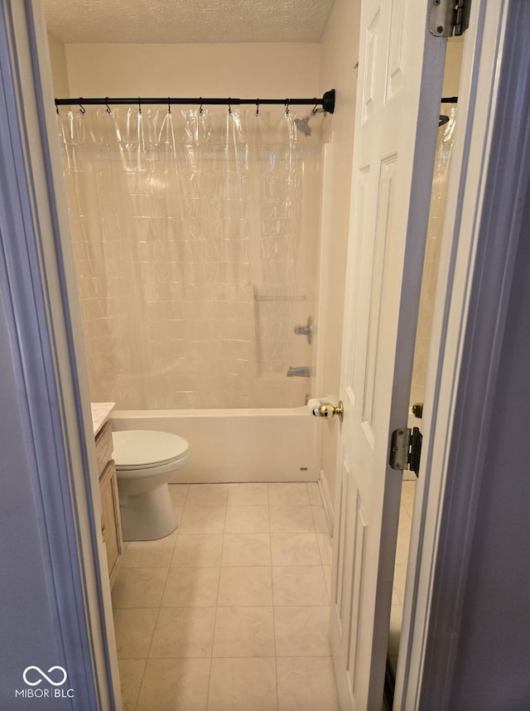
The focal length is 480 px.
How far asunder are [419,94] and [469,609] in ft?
3.19

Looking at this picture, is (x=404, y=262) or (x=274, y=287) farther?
(x=274, y=287)

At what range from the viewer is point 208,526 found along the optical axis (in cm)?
245

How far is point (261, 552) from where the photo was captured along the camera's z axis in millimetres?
2258

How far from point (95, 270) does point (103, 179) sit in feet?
1.73

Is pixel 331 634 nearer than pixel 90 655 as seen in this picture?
No

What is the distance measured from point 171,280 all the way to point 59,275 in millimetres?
2160

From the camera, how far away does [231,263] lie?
9.60ft

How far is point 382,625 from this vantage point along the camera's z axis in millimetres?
1119

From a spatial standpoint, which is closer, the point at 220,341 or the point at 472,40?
the point at 472,40

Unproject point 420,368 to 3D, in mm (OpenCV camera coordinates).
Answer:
(488, 40, 1500)

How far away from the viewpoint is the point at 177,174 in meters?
2.77

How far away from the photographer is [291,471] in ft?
9.35

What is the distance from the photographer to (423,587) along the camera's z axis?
3.11 feet

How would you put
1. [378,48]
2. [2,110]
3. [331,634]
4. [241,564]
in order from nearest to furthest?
[2,110] < [378,48] < [331,634] < [241,564]

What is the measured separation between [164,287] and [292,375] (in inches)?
38.9

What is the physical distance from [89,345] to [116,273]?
491 millimetres

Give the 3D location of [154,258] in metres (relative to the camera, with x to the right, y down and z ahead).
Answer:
(-0.67, -0.59, 2.90)

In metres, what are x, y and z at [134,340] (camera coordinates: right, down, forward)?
(-0.83, -0.10, 3.05)

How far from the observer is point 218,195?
9.21ft

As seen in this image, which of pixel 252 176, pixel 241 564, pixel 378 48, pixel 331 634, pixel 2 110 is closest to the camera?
pixel 2 110

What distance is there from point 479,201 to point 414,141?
184 mm

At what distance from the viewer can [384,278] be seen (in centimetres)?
104
